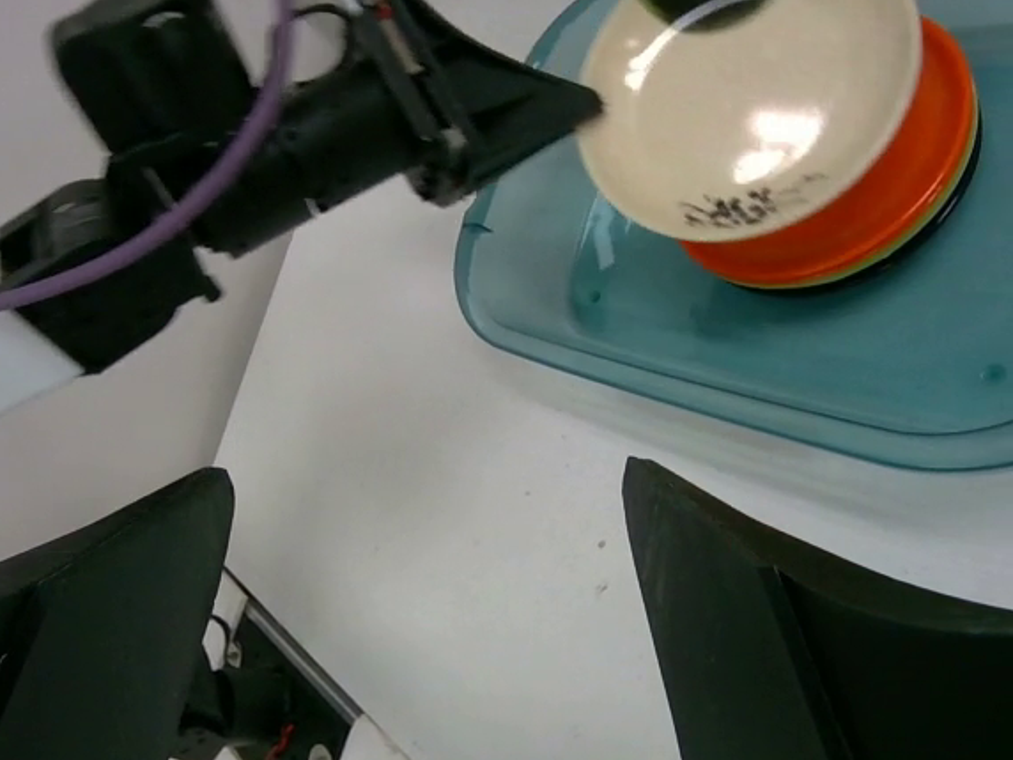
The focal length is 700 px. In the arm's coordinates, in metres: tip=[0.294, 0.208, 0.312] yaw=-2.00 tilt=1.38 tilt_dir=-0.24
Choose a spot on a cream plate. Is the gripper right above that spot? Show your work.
Cream plate: pixel (750, 100)
Spot straight below the gripper: (851, 600)
Gap right in the image ≈ 0.039 m (as if seen from straight overhead; perspective puts the point's pixel left of the landing spot)
Gap up in the image ≈ 0.210 m
Image right, in the arm's axes = (cos(yaw), sin(yaw)) = (cos(-2.00), sin(-2.00)) = (-0.416, -0.909)
Image up, in the arm's axes = (-sin(yaw), cos(yaw)) = (0.909, -0.416)
Move = gap right × image right + gap up × image up = 0.039 × (-0.416, -0.909) + 0.210 × (0.909, -0.416) = (0.175, -0.123) m
New position = tip + move = (0.294, 0.208) + (0.175, -0.123) = (0.469, 0.085) m
Length of the move = √(0.175² + (-0.123)²) = 0.214 m
Lined up (within 0.02 m)? 0.214 ≥ 0.02, so no
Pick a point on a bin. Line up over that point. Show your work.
Bin: pixel (803, 356)
Spot straight below the gripper: (851, 600)
Gap right in the image ≈ 0.006 m (as if seen from straight overhead; perspective puts the point's pixel left of the landing spot)
Gap up in the image ≈ 0.128 m
Image right, in the arm's axes = (cos(yaw), sin(yaw)) = (cos(-2.00), sin(-2.00)) = (-0.416, -0.909)
Image up, in the arm's axes = (-sin(yaw), cos(yaw)) = (0.909, -0.416)
Move = gap right × image right + gap up × image up = 0.006 × (-0.416, -0.909) + 0.128 × (0.909, -0.416) = (0.114, -0.059) m
New position = tip + move = (0.294, 0.208) + (0.114, -0.059) = (0.408, 0.149) m
Length of the move = √(0.114² + (-0.059)²) = 0.128 m
Lined up already (within 0.02 m)? 0.128 ≥ 0.02, so no
